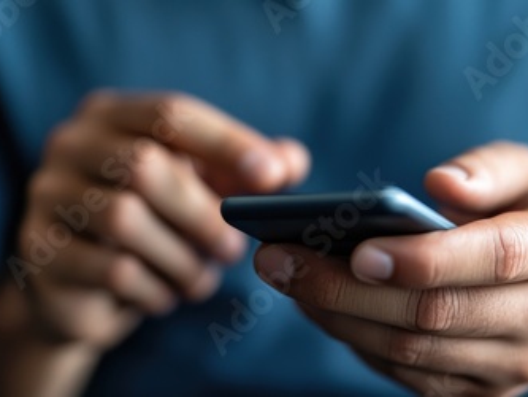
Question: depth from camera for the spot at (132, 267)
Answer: 61.8 centimetres

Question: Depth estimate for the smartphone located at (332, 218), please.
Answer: 43.6 centimetres

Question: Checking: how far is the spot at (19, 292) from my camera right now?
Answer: 62.7 centimetres

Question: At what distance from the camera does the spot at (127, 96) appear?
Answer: 64.6 centimetres

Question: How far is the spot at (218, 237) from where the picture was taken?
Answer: 63.4 centimetres

